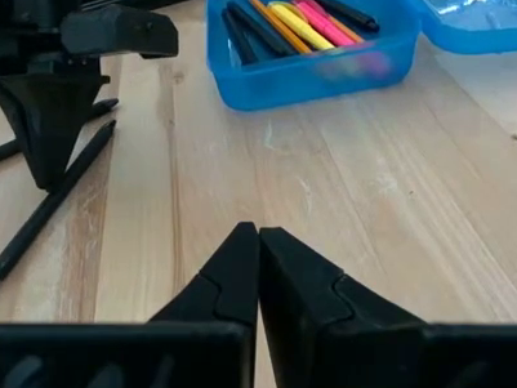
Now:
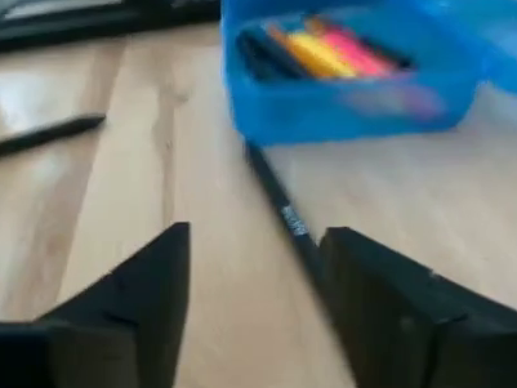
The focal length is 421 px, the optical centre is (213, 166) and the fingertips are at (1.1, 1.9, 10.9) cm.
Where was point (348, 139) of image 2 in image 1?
[315, 100]
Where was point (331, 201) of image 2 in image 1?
[298, 153]
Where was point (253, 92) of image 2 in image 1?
[232, 74]
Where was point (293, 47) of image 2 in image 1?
[271, 16]
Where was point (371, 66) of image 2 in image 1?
[337, 31]
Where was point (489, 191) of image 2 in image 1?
[420, 135]
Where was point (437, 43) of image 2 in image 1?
[391, 6]
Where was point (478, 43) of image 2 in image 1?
[421, 9]
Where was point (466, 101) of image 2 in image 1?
[408, 61]
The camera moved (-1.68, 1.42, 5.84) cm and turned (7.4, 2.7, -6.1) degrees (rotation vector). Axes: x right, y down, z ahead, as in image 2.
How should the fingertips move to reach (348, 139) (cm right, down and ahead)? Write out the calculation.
Same point in image 1: (315, 100)
Lens distortion: small
Corrected for the turn = (315, 100) rotated by (-7.4, -2.7, 6.1) degrees = (297, 165)
Shift in x = 297 − 348 = -51 px
Pixels from centre = 297 − 213 = 84 px
Depth = (focal length × move right − pixels from centre × move ahead) ÷ shift = (421 × (-1.68) − 84 × 5.84) ÷ (-51) = (-707.28 − 490.56) ÷ (-51) = -1197.84 ÷ (-51) = 23.5 cm
Right of the camera = (x − centre x) × depth ÷ focal length = (348 − 213) × 23.5 ÷ 421 = 7.5 cm
Down from the camera = (y − centre y) × depth ÷ focal length = (139 − 166) × 23.5 ÷ 421 = -1.5 cm
From the fingertips = (right, down, depth) − fingertips = (7.5, -1.5, 23.5) − (1.1, 1.9, 10.9) = (6.4, -3.4, 12.6) cm
Between the fingers? no
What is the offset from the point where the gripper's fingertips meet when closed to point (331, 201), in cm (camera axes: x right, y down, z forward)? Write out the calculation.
Same point in image 1: (298, 153)
Lens distortion: small
Corrected for the turn = (298, 153) rotated by (-7.4, -2.7, 6.1) degrees = (276, 215)
Shift in x = 276 − 331 = -55 px
Pixels from centre = 276 − 213 = 63 px
Depth = (focal length × move right − pixels from centre × move ahead) ÷ shift = (421 × (-1.68) − 63 × 5.84) ÷ (-55) = (-707.28 − 367.92) ÷ (-55) = -1075.2 ÷ (-55) = 19.5 cm
Right of the camera = (x − centre x) × depth ÷ focal length = (331 − 213) × 19.5 ÷ 421 = 5.5 cm
Down from the camera = (y − centre y) × depth ÷ focal length = (201 − 166) × 19.5 ÷ 421 = 1.6 cm
From the fingertips = (right, down, depth) − fingertips = (5.5, 1.6, 19.5) − (1.1, 1.9, 10.9) = (4.4, -0.3, 8.6) cm
Between the fingers? no
